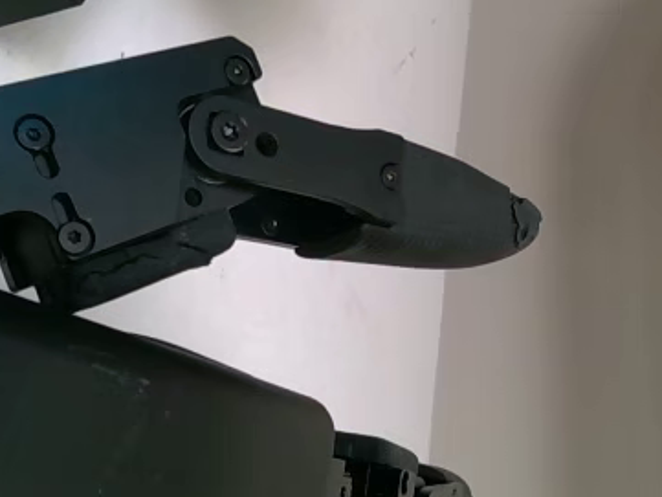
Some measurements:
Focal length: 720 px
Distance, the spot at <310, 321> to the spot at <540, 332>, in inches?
17.6in.
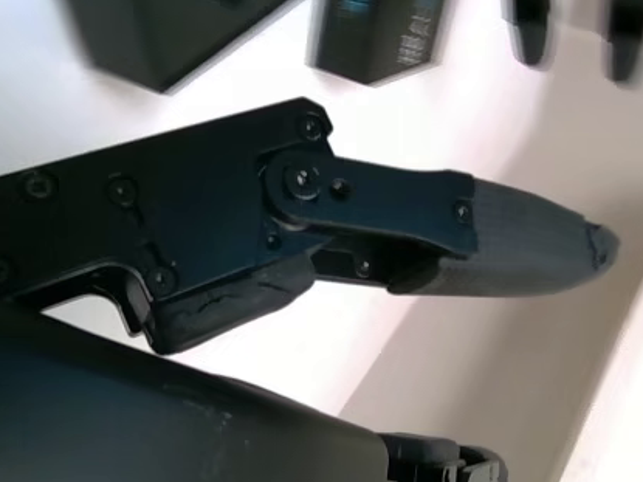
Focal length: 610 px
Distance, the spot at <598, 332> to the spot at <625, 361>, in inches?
7.3in.
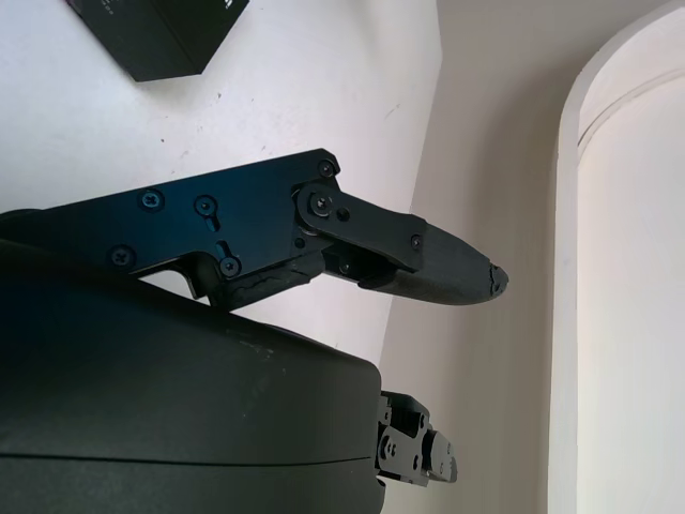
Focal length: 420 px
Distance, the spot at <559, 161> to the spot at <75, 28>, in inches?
27.9in.
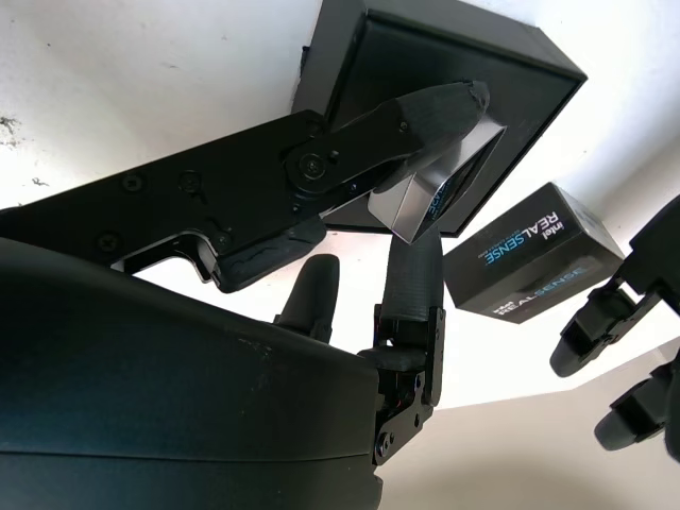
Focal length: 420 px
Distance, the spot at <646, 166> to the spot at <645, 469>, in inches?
36.9in.
